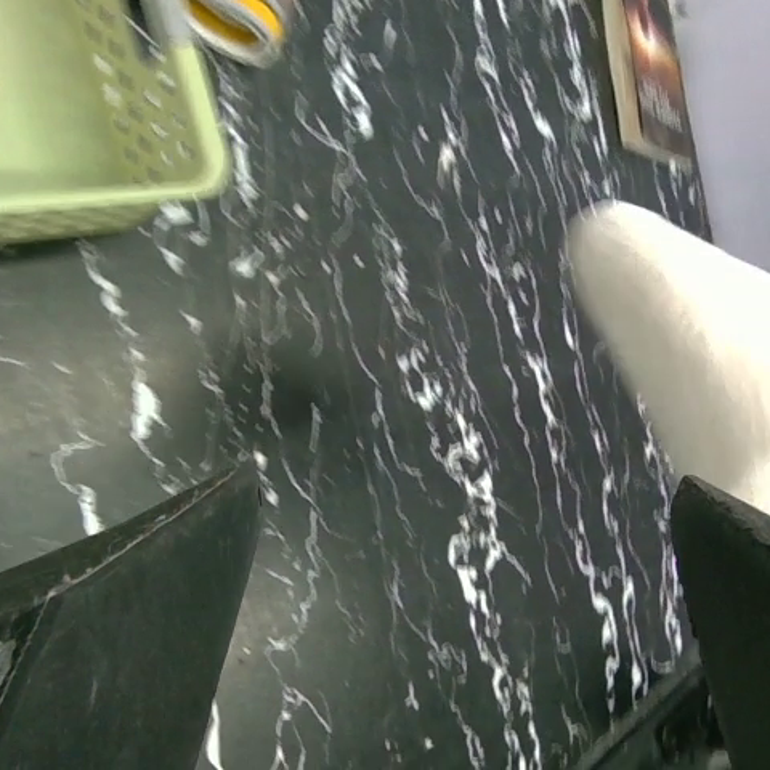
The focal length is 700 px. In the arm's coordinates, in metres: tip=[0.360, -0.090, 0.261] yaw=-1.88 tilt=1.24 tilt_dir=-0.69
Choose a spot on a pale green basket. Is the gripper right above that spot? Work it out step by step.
Pale green basket: at (7, 127)
Where the gripper would land: (73, 502)
Gap right in the picture: about -0.046 m
Gap up in the picture: about 0.168 m
Picture right, in the arm's axes = (cos(yaw), sin(yaw)) = (cos(-1.88), sin(-1.88)) = (-0.304, -0.953)
Picture up, in the arm's axes = (-sin(yaw), cos(yaw)) = (0.953, -0.304)
Move = gap right * picture right + gap up * picture up = -0.046 * (-0.304, -0.953) + 0.168 * (0.953, -0.304) = (0.174, -0.007) m
Goal = tip + move = (0.360, -0.090) + (0.174, -0.007) = (0.534, -0.097) m
Distance to move = sqrt(0.174^2 + (-0.007)^2) = 0.174 m
Lined up (within 0.02 m)? 0.174 >= 0.02, so no
